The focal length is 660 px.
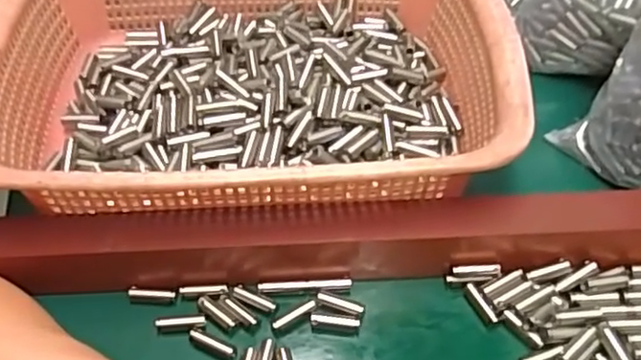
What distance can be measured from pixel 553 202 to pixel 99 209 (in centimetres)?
23.3

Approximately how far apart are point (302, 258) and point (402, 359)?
76 millimetres

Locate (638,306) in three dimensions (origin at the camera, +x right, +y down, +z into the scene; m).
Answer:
(0.163, 0.065, 0.333)

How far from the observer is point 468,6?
412mm

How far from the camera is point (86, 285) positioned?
1.138ft

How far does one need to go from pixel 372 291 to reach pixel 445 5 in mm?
207

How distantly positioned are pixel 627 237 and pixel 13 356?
0.30m

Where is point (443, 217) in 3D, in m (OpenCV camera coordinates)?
(0.062, 0.019, 0.333)

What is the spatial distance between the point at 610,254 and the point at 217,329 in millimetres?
212

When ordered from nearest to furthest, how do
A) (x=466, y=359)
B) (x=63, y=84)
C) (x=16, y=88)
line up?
(x=466, y=359)
(x=16, y=88)
(x=63, y=84)

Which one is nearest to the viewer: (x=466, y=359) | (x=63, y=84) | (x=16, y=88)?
(x=466, y=359)

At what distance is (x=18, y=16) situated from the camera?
1.281 feet

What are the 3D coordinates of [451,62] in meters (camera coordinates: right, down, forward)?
(0.086, -0.077, 0.434)

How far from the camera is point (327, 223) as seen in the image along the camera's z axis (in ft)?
1.11

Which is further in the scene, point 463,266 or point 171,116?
point 171,116

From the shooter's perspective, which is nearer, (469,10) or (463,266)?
(463,266)

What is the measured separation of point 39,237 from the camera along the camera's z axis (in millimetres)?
325

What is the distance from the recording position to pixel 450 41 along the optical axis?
43.4 cm

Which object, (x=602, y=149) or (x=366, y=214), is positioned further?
(x=602, y=149)

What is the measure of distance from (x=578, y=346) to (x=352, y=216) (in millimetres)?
127

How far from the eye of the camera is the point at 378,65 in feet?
1.40

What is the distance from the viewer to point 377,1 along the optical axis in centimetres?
47.2

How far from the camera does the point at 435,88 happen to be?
0.43 m
